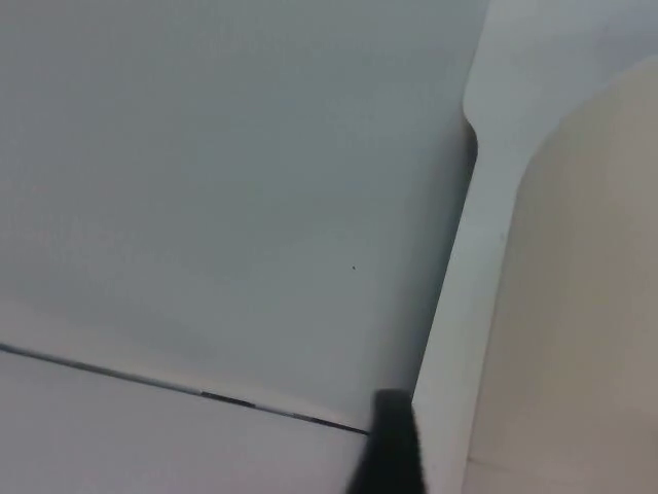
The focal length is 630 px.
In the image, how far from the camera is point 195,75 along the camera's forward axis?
33.6 centimetres

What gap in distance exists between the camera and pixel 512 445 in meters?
0.257

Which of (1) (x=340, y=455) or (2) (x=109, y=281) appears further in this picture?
(1) (x=340, y=455)

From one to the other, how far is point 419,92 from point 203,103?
0.233m

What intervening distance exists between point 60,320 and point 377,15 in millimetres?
310

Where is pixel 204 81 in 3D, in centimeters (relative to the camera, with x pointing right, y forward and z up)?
(-6.9, 34.1, 9.5)

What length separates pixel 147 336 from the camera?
330 millimetres

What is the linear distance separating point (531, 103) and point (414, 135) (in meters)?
0.096

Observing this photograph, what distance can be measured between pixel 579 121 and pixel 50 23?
229 mm

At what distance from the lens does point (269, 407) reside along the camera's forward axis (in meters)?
0.413

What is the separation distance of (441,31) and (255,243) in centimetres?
27.5

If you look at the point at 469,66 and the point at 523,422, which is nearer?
the point at 523,422

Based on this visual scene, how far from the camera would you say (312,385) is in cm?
44.7

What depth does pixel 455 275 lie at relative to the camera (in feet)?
1.629

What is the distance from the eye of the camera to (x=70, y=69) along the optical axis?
280mm

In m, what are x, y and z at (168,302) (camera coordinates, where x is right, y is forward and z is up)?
(-0.088, 0.338, -0.023)

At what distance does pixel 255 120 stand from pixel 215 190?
0.052m

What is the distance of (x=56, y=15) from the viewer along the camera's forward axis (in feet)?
0.894

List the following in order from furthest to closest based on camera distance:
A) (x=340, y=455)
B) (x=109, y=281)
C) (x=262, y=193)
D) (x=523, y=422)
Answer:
1. (x=340, y=455)
2. (x=262, y=193)
3. (x=109, y=281)
4. (x=523, y=422)

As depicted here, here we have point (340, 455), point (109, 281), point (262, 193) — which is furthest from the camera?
point (340, 455)

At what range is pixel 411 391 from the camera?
0.525 meters

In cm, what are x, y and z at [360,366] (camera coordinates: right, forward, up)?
(2.2, 49.3, -8.5)
